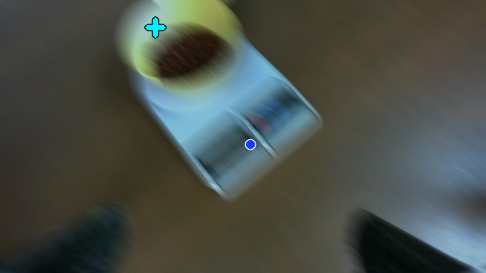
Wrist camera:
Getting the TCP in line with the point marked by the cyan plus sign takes 105 mm left and 61 mm up.
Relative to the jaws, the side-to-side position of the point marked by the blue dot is 9 mm right.
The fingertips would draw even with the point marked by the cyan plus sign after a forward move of 247 mm.
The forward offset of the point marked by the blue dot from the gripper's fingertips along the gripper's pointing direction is 183 mm.
